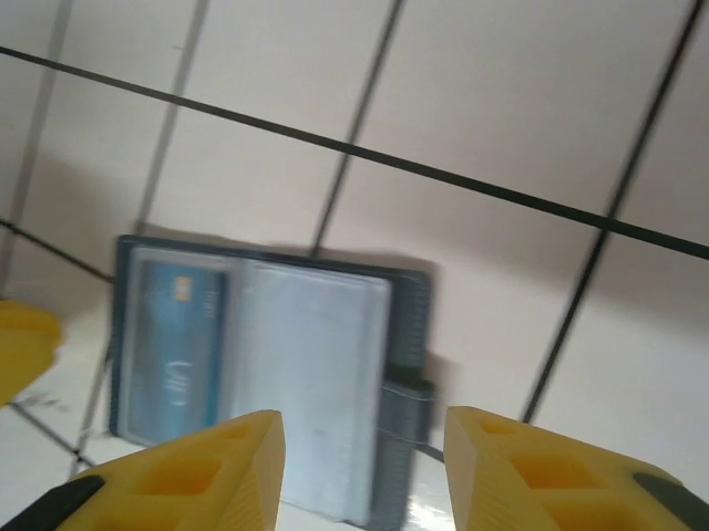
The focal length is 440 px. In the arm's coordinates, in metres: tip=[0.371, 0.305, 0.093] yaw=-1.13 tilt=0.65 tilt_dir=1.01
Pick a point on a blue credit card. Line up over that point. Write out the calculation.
Blue credit card: at (173, 378)
Spot straight below the gripper: (441, 372)
Gap right in the image: about -0.122 m
Gap up in the image: about -0.008 m
Image right, in the arm's axes = (cos(yaw), sin(yaw)) = (cos(-1.13), sin(-1.13)) = (0.427, -0.904)
Image up, in the arm's axes = (-sin(yaw), cos(yaw)) = (0.904, 0.427)
Move = gap right * image right + gap up * image up = -0.122 * (0.427, -0.904) + (-0.008) * (0.904, 0.427) = (-0.059, 0.107) m
Goal = tip + move = (0.371, 0.305) + (-0.059, 0.107) = (0.312, 0.412) m
Length of the move = sqrt((-0.059)^2 + 0.107^2) = 0.122 m
Lined up to begin with (within 0.02 m)? 0.122 >= 0.02, so no
